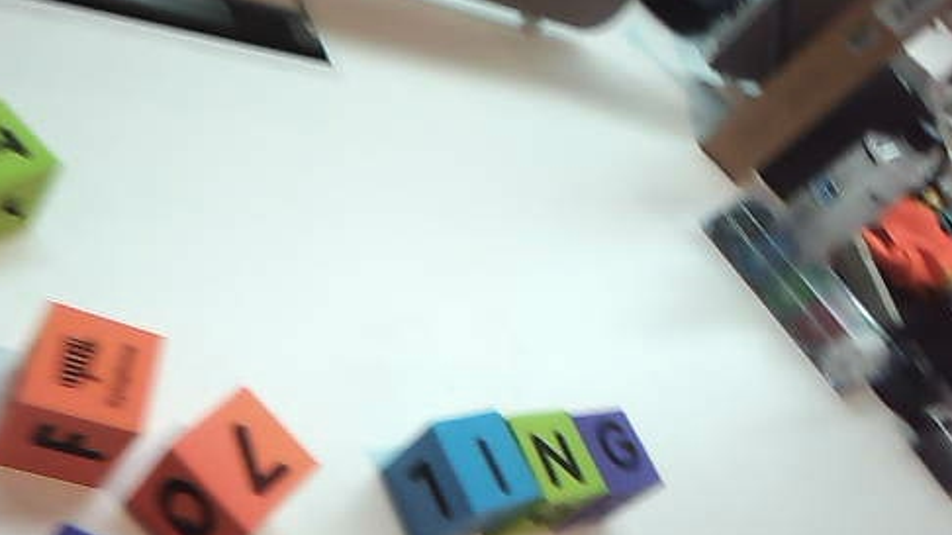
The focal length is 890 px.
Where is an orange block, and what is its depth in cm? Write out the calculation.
Position in the image: (83, 385)
Edges: (53, 474), (105, 318)
Size in pixels = √((105 − 53)² + (474 − 318)²) = 164 px
Actual size ≈ 6.8 cm
Depth = focal length × actual size / size in pixels = 890 × 6.8 / 164 = 36.9 cm
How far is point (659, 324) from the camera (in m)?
0.732
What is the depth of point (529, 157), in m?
0.798
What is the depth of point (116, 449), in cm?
36.9
